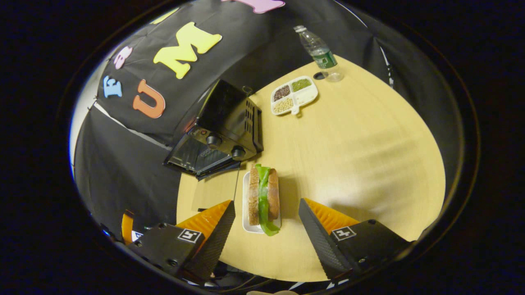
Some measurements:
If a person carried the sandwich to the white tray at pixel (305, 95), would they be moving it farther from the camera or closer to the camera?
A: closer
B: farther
B

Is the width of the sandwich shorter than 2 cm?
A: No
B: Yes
A

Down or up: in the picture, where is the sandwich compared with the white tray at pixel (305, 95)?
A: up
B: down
B

